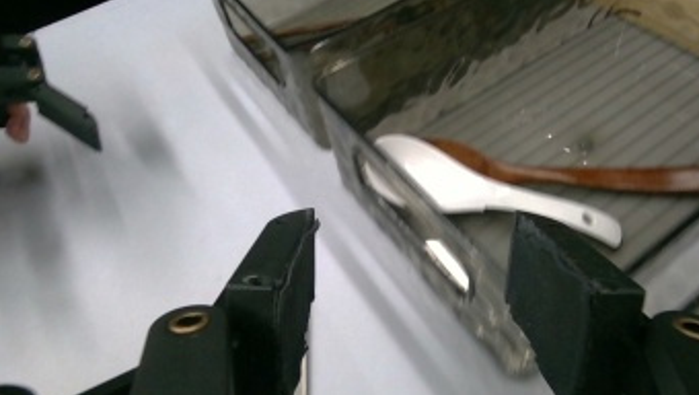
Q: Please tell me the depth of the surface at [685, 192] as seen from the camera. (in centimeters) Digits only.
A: 22.9
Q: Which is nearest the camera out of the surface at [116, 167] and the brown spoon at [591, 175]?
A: brown spoon at [591, 175]
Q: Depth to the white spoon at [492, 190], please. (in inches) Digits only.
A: 9.1
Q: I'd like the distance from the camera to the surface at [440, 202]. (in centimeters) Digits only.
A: 23.2
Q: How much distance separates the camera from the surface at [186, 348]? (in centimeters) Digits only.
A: 6.3
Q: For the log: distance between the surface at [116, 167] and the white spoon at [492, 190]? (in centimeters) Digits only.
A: 24.9
